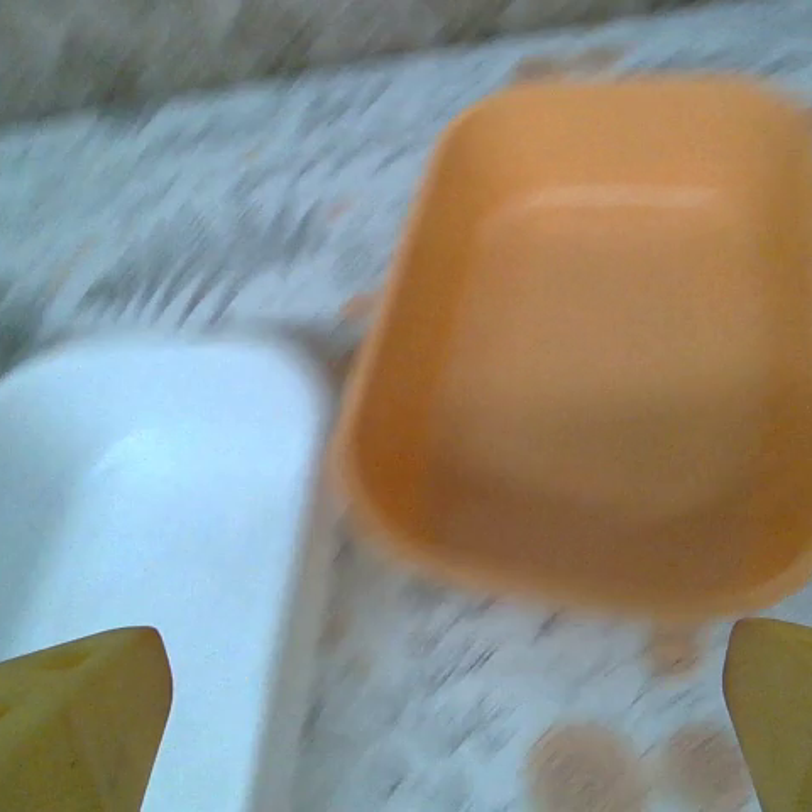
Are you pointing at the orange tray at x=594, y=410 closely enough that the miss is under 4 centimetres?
nope

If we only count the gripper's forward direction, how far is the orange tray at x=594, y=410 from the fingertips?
around 0.189 metres

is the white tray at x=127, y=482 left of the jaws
yep

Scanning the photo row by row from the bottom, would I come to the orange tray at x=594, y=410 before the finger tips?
nope

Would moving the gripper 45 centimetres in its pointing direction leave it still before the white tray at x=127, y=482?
nope

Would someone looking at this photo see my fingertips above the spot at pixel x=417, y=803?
yep

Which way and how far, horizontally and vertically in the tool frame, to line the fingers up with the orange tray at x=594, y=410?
right: 0.068 metres, down: 0.052 metres

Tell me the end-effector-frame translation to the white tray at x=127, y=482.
left: 0.149 metres, down: 0.095 metres, forward: 0.202 metres

